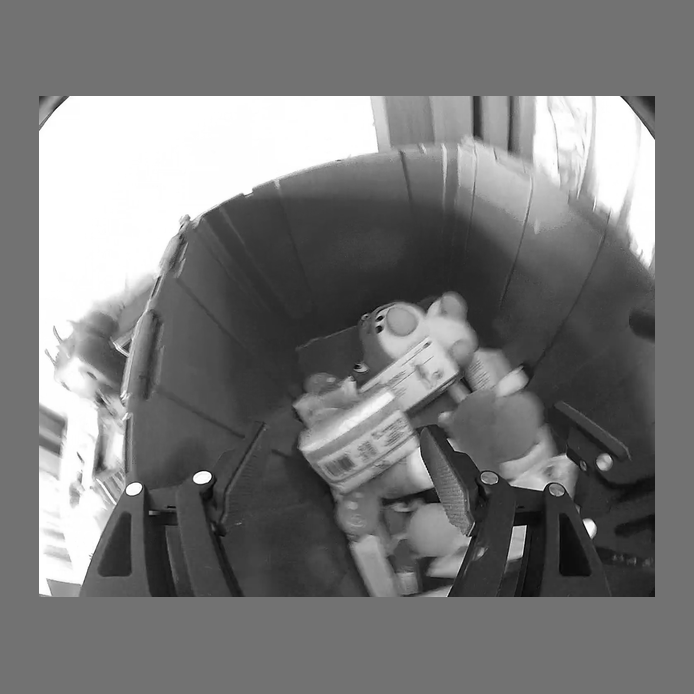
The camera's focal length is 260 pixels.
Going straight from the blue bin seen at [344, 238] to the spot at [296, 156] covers 30.4 cm.
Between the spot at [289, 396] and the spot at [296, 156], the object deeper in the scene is the spot at [296, 156].
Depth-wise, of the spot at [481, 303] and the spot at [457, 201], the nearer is the spot at [457, 201].
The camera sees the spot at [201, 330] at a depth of 17.6 cm.
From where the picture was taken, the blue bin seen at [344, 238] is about 32.9 cm away.
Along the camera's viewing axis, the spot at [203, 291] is 19.8 cm out.
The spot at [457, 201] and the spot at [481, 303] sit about 16.8 cm from each other.
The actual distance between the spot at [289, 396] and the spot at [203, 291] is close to 17.3 cm.
